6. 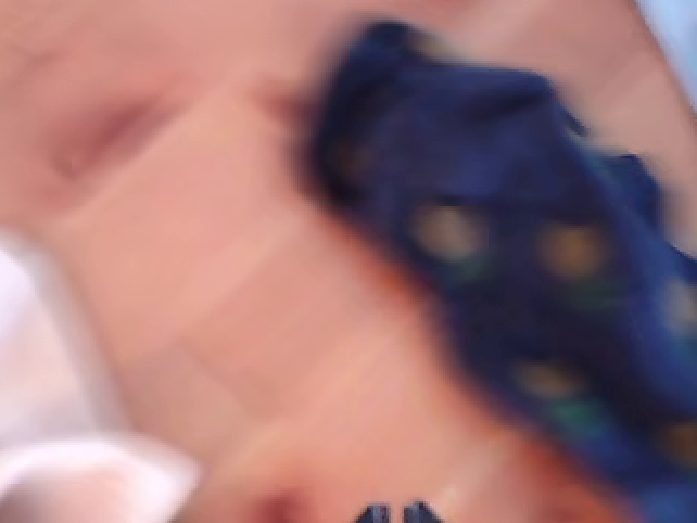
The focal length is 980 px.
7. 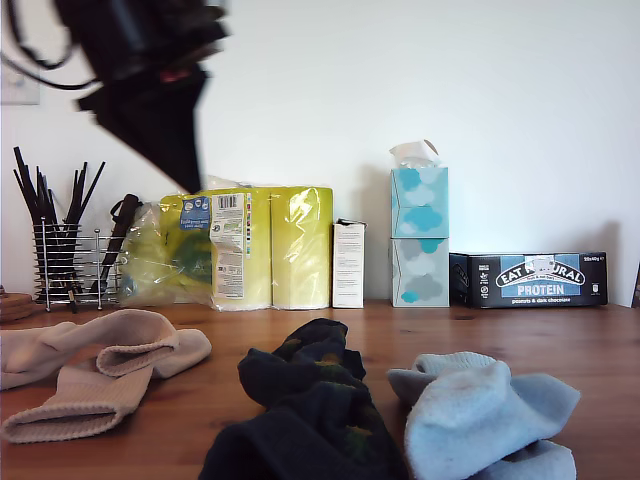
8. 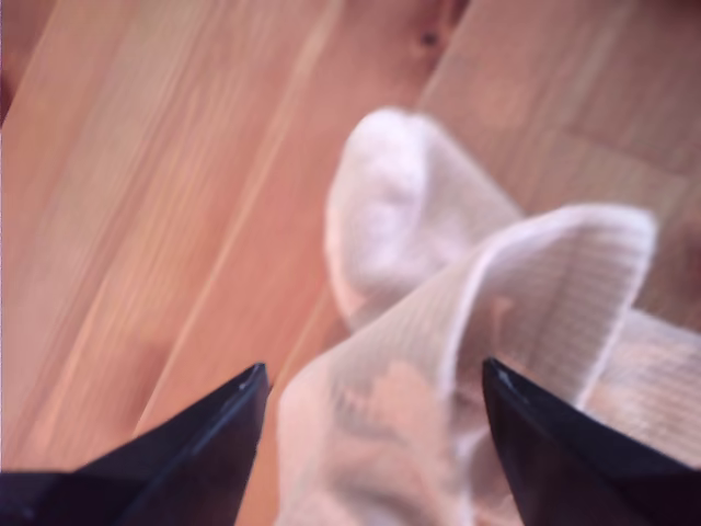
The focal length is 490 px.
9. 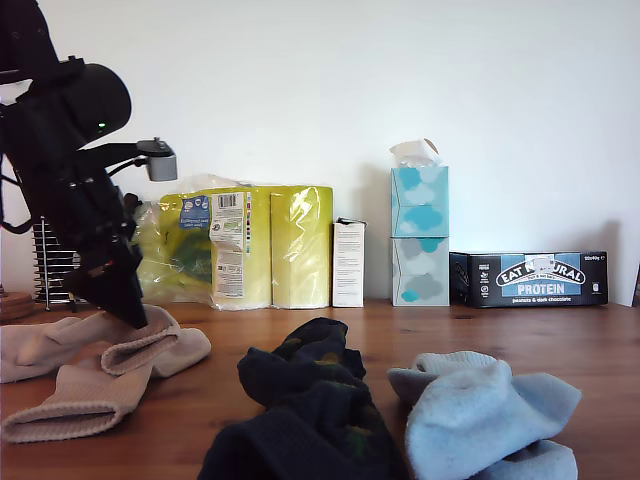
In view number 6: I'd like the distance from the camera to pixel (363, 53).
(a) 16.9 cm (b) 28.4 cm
(b) 28.4 cm
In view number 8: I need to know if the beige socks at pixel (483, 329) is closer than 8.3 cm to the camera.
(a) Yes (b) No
(b) No
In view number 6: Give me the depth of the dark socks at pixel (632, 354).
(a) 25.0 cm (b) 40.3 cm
(a) 25.0 cm
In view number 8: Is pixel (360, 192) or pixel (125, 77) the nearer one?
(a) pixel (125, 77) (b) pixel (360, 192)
(b) pixel (360, 192)
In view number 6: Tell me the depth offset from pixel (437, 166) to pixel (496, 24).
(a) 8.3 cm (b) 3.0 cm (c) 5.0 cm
(c) 5.0 cm
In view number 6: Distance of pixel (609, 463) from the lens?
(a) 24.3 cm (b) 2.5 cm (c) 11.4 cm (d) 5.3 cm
(a) 24.3 cm
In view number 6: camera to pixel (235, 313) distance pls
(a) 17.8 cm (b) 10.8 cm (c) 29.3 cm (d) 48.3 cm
(c) 29.3 cm
